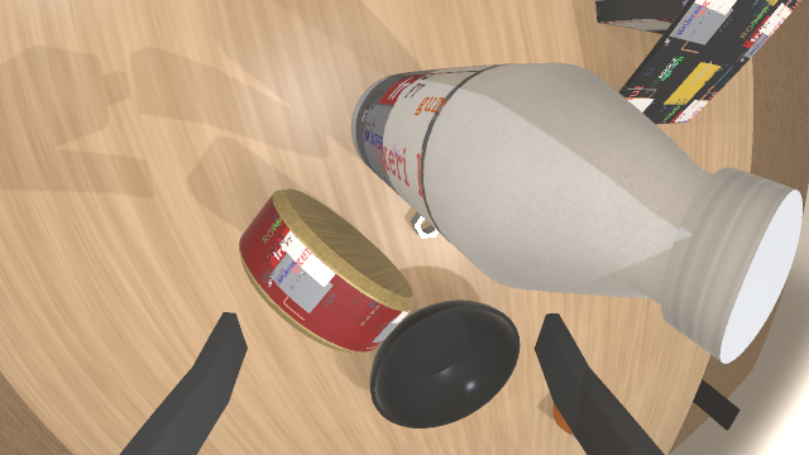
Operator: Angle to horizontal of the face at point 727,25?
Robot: About 45°.
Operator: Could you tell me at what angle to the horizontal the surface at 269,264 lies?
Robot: About 48°.
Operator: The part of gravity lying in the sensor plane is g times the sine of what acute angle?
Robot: About 27°.
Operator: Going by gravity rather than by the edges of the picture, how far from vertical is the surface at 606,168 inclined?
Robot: About 24°.
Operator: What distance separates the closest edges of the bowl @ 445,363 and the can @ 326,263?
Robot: About 2.1 cm.
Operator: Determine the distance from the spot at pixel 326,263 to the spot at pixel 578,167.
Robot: About 9.8 cm.
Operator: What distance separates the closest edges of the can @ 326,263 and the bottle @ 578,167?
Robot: About 3.1 cm.
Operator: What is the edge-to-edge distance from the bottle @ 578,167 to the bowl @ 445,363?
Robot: About 7.1 cm.
